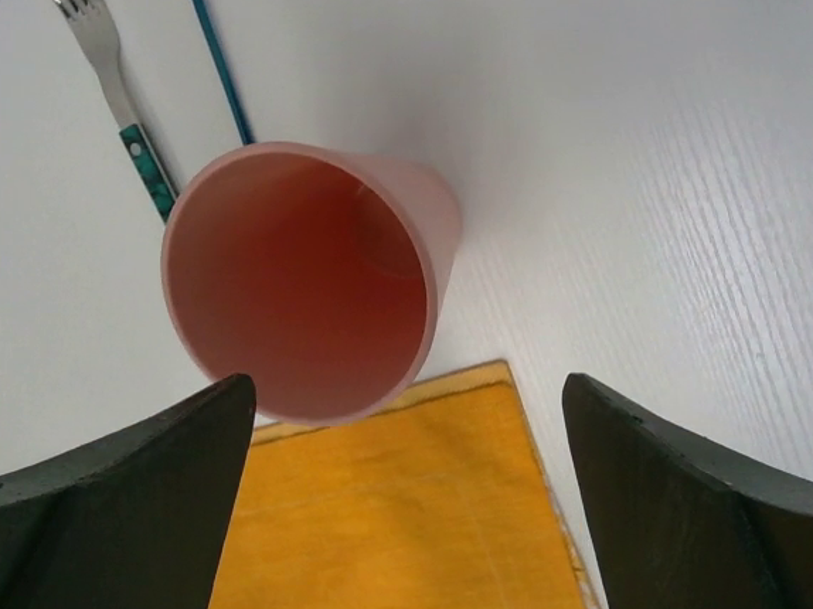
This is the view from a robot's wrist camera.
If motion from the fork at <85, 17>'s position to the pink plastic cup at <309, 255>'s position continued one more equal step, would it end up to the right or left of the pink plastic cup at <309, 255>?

right

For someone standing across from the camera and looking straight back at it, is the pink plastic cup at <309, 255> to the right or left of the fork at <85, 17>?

left

